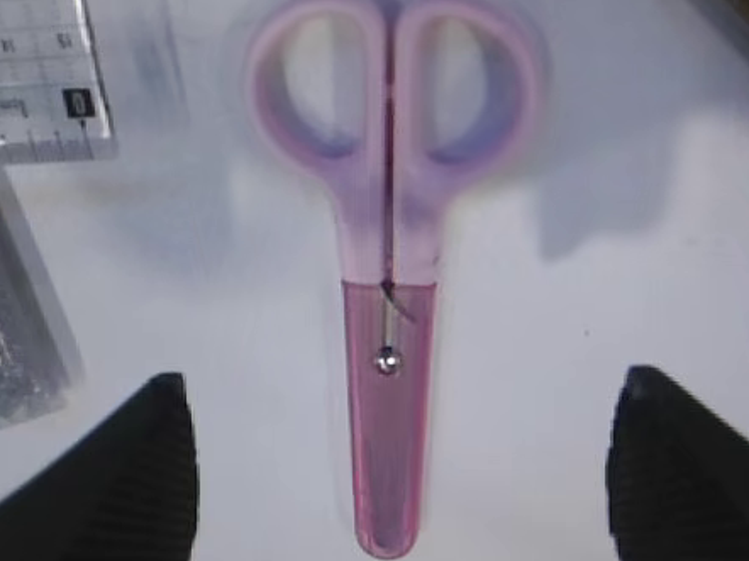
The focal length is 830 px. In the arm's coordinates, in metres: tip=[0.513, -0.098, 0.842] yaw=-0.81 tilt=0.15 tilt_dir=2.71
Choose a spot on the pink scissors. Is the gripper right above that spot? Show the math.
Pink scissors: pixel (390, 270)
Where the gripper would land: (424, 250)
Error right in the image ≈ -0.006 m
Error up in the image ≈ -0.005 m
Image right, in the arm's axes = (cos(yaw), sin(yaw)) = (cos(-0.81), sin(-0.81)) = (0.689, -0.724)
Image up, in the arm's axes = (-sin(yaw), cos(yaw)) = (0.724, 0.689)
Move = error right · image right + error up · image up = -0.006 · (0.689, -0.724) + (-0.005) · (0.724, 0.689) = (-0.008, 0.001) m
New position = tip + move = (0.513, -0.098) + (-0.008, 0.001) = (0.505, -0.097) m
Length of the move = √((-0.008)² + 0.001²) = 0.008 m
Lined up (within 0.02 m)? 0.008 < 0.02, so yes
